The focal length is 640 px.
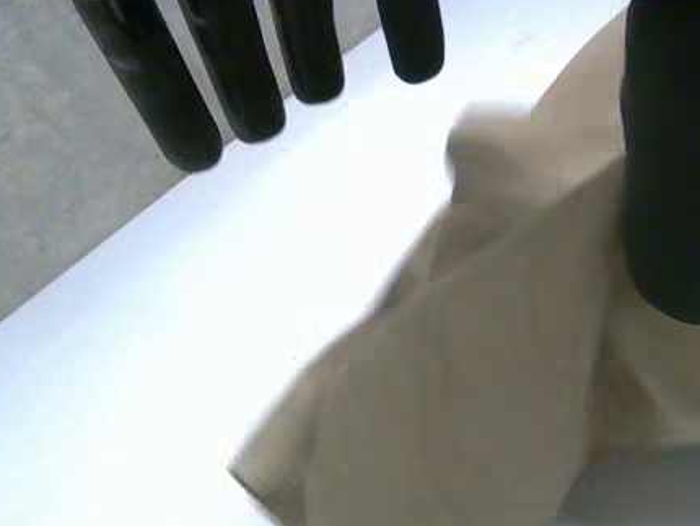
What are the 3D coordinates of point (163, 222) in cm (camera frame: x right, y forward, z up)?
(-19.3, 68.2, 4.3)

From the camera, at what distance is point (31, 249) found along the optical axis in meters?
0.70

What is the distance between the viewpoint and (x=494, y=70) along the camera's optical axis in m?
0.55

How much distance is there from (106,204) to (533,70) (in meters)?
0.48

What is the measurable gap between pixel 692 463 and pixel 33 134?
2.191 feet

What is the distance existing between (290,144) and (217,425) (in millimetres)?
366

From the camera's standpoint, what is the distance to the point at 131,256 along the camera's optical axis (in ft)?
2.14

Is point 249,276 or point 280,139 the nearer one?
point 249,276

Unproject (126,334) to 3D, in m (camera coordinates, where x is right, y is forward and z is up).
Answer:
(-0.177, 0.526, -0.056)

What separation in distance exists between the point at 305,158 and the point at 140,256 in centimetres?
18.7

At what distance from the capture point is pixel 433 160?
49.0 cm

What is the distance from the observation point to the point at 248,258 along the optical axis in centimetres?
52.2

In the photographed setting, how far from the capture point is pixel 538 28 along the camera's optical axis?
0.56m

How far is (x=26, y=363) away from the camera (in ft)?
1.90

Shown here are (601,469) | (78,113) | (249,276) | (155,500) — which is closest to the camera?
(601,469)

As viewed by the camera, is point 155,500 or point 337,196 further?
point 337,196

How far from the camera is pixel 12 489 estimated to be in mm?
436

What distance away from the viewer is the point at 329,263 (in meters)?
0.46

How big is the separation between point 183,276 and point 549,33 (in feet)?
1.25

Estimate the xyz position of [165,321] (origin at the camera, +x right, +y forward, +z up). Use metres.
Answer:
(-0.142, 0.510, -0.045)

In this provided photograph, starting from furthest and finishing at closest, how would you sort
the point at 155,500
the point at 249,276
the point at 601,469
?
the point at 249,276 → the point at 155,500 → the point at 601,469

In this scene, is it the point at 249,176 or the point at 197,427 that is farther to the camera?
the point at 249,176

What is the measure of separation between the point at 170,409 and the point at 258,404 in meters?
0.07
